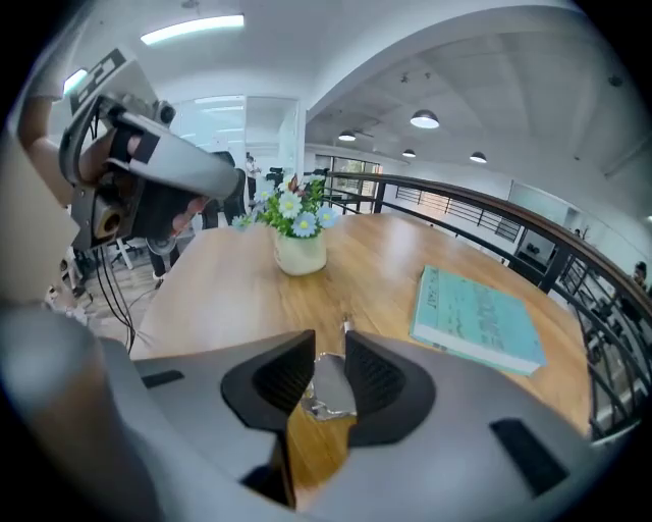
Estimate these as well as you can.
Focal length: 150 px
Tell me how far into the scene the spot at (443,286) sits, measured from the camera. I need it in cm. 23.5 cm.
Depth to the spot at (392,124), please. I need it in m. 4.123 m.
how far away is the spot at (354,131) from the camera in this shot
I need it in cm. 427.0 cm.
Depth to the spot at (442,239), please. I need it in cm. 54.5 cm.
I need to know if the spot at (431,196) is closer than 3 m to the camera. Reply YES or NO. NO.
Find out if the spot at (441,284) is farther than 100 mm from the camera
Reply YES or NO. YES.
